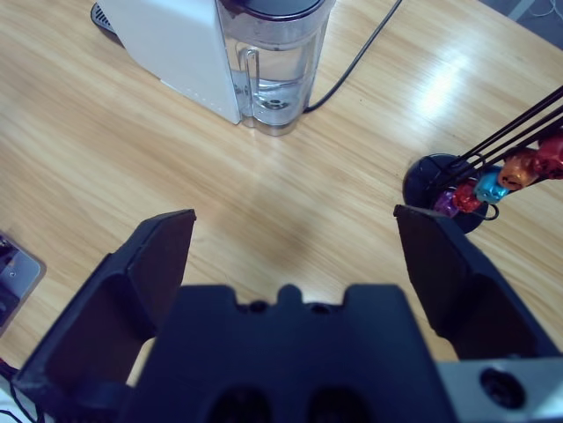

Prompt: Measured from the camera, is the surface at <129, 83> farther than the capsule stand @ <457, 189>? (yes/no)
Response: yes

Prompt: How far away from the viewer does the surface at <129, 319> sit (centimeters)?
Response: ~7.7 cm

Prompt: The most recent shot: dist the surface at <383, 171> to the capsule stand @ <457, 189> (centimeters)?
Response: ~9.1 cm

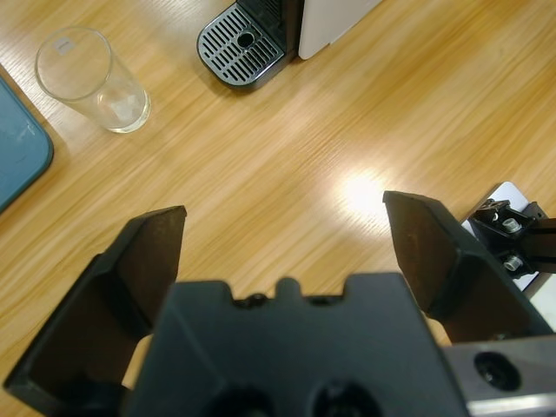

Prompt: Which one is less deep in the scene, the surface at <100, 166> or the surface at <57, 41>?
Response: the surface at <57, 41>

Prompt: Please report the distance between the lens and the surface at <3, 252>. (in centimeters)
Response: ~29.1 cm

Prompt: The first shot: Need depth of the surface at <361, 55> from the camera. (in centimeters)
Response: ~37.6 cm

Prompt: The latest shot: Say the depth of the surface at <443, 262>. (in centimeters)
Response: ~7.9 cm

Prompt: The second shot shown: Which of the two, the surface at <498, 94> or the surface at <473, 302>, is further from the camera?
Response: the surface at <498, 94>

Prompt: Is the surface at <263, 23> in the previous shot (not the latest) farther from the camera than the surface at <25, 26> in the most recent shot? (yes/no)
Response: no

